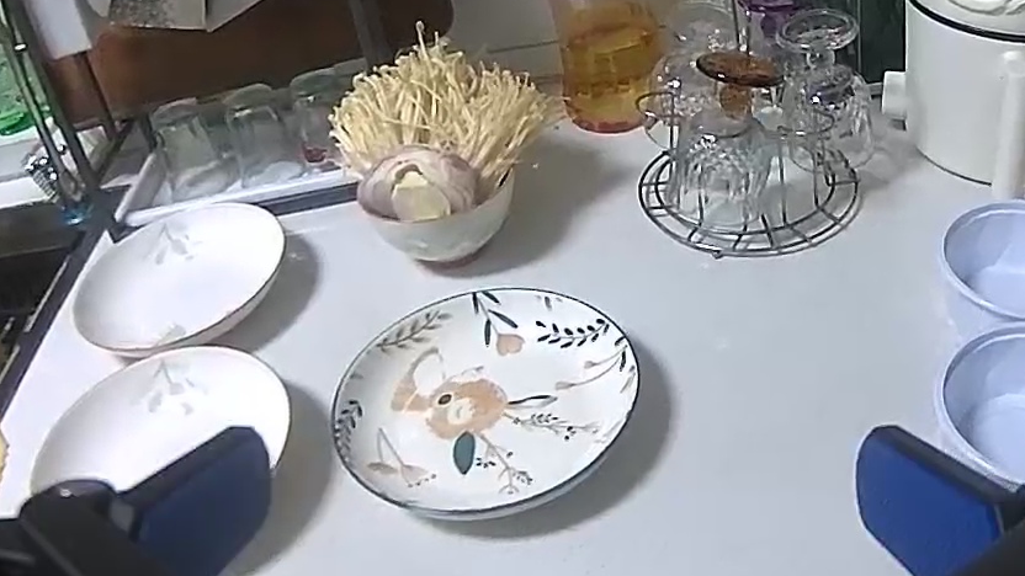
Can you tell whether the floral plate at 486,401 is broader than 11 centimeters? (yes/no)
Yes.

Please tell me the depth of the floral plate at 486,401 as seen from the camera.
Approx. 545 millimeters.

